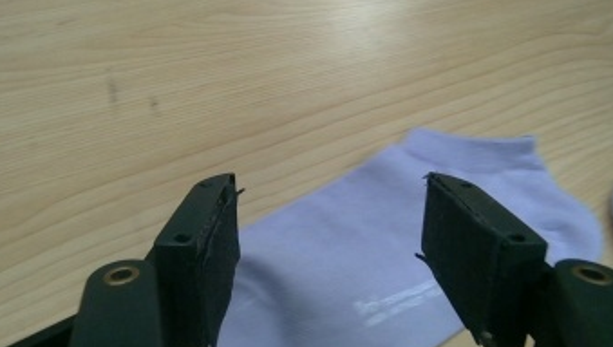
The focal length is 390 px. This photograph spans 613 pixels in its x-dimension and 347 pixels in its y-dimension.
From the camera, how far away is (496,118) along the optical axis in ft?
0.72

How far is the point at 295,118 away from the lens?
21.3 cm

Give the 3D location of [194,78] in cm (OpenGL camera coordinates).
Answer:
(-6.5, 5.5, -22.5)

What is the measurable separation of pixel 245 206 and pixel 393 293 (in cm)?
7.5

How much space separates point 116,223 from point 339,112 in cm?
12.5

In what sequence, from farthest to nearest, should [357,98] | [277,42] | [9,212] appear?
[277,42]
[357,98]
[9,212]

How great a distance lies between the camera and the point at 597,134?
0.22 m

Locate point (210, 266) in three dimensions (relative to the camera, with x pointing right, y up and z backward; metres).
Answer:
(-0.019, -0.019, -0.077)

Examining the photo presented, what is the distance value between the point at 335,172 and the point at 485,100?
0.335 ft

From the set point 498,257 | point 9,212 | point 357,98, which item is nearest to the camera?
point 498,257

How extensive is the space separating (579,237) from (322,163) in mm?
120

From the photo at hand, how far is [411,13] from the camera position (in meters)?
0.27

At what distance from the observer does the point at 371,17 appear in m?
0.26

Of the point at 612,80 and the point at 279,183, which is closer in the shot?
the point at 279,183

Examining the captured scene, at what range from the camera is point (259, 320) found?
0.484 feet

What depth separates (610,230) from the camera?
185 mm

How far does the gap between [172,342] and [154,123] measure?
15.6 cm

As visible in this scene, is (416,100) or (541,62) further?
(541,62)

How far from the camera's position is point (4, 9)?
251mm

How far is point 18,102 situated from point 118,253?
0.12 meters

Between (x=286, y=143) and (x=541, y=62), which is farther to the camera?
(x=541, y=62)

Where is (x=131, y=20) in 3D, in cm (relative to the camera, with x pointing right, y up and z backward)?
(-11.4, 9.9, -25.1)

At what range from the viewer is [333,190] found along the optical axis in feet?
0.61
